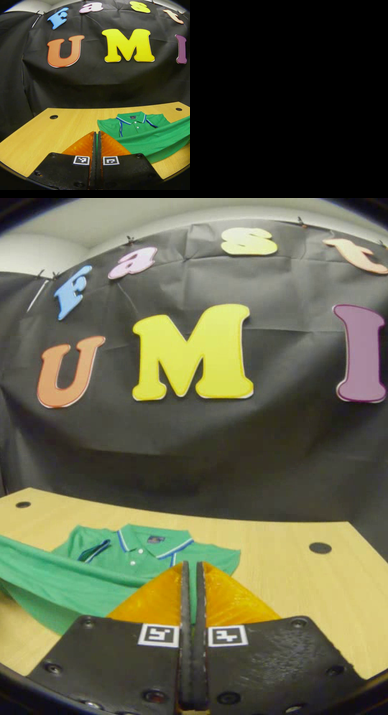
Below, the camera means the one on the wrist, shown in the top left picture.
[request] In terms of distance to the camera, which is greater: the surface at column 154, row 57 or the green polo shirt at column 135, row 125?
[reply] surface at column 154, row 57
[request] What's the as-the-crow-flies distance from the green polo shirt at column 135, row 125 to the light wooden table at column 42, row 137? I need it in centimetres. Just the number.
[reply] 41.5
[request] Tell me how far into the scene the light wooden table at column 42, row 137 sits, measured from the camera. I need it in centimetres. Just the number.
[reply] 28.1
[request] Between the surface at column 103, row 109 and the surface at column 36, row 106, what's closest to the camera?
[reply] surface at column 103, row 109
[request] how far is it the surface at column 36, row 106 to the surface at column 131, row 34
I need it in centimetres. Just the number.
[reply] 103.2
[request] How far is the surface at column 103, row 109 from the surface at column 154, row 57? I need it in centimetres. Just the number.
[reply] 55.1
